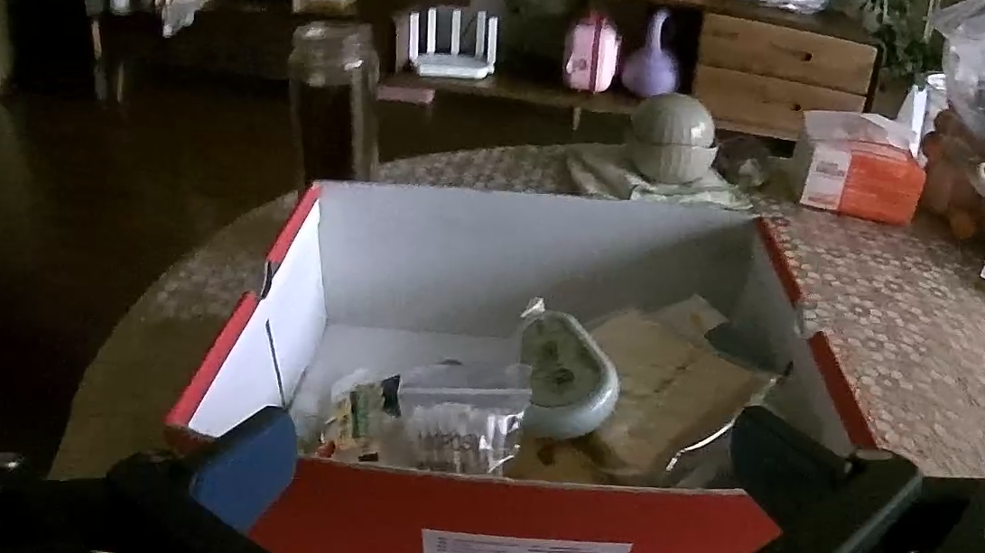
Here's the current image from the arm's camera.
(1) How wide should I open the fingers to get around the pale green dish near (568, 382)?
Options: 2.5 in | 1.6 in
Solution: 1.6 in
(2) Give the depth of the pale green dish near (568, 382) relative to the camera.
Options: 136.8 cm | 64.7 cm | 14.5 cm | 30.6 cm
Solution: 30.6 cm
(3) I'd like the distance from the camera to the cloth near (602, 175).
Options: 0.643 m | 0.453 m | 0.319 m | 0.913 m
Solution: 0.643 m
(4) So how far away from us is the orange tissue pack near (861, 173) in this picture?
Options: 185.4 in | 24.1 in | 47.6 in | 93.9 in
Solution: 24.1 in
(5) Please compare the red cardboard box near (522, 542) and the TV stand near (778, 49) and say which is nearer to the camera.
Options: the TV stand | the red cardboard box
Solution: the red cardboard box
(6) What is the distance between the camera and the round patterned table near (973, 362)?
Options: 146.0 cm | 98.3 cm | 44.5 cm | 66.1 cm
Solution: 44.5 cm
